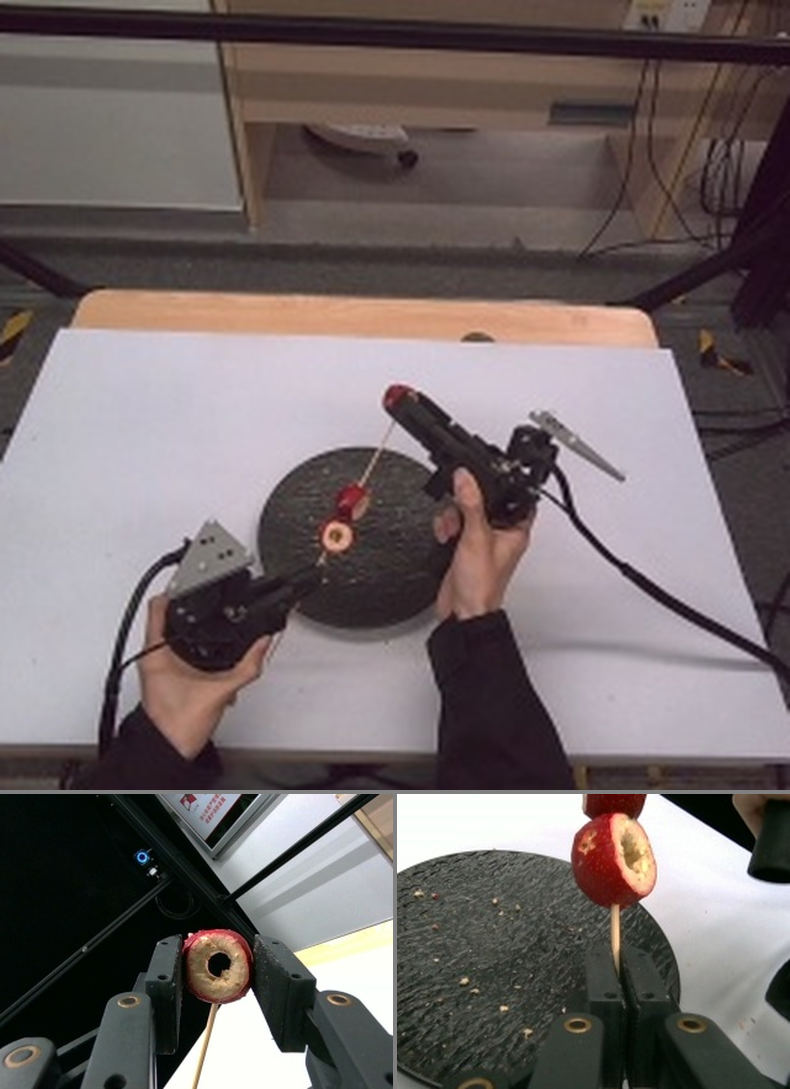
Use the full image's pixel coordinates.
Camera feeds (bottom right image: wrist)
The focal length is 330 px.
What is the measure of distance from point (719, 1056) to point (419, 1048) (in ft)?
0.453

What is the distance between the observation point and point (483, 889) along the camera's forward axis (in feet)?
0.815

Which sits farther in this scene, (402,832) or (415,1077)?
(402,832)

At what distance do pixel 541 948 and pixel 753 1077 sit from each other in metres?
0.184

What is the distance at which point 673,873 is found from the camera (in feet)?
1.235

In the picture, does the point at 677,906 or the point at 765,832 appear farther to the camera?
the point at 677,906

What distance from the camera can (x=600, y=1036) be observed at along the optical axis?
0.068m

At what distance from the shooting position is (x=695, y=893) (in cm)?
35.8

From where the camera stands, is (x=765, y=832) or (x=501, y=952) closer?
(x=765, y=832)

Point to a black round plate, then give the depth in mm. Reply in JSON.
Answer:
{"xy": [449, 961], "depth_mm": 196}

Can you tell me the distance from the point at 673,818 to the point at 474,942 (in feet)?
1.296

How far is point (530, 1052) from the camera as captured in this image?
0.549ft

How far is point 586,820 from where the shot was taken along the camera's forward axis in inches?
16.37

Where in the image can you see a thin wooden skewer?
[613, 932]

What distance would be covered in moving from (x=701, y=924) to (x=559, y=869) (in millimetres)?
145

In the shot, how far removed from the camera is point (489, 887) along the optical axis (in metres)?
0.252

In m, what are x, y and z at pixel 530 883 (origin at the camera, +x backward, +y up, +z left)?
(-0.268, 0.047, 0.052)

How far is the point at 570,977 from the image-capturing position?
0.708 feet

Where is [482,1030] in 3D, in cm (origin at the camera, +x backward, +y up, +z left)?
(-16.9, -4.7, 5.9)
